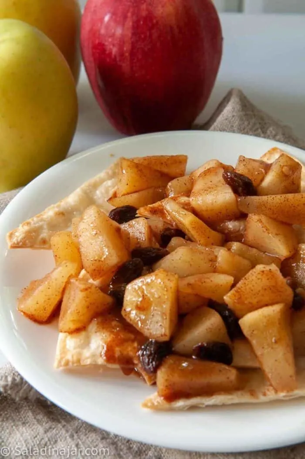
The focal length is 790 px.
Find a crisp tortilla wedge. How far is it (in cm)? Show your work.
Position in the image: (64, 211)
Opposite edges: (11, 248), (117, 172)
Span in pixels = sqrt((117 - 11)**2 + (248 - 172)**2) = 130 px
Physical span ~ 6.4 cm
Depth = focal length * physical span / span in pixels = 790 * 6.4 / 130 = 38.9 cm
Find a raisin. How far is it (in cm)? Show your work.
Position in the image: (124, 278)
Opposite edges: (112, 296), (138, 258)
Span in pixels = sqrt((138 - 112)**2 + (296 - 258)**2) = 46 px
Physical span ~ 1.9 cm
Depth = focal length * physical span / span in pixels = 790 * 1.9 / 46 = 32.6 cm
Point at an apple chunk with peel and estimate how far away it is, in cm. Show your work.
Position in the image: (272, 344)
Opposite edges: (262, 308), (286, 391)
Span in pixels = sqrt((286 - 262)**2 + (391 - 308)**2) = 86 px
Physical span ~ 3.3 cm
Depth = focal length * physical span / span in pixels = 790 * 3.3 / 86 = 30.3 cm
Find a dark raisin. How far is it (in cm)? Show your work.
Position in the image: (213, 352)
Opposite edges: (193, 349), (232, 355)
Span in pixels = sqrt((232 - 193)**2 + (355 - 349)**2) = 39 px
Physical span ~ 1.5 cm
Depth = focal length * physical span / span in pixels = 790 * 1.5 / 39 = 30.4 cm
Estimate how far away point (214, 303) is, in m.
0.323
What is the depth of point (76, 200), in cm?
39.7
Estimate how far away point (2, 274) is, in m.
0.357
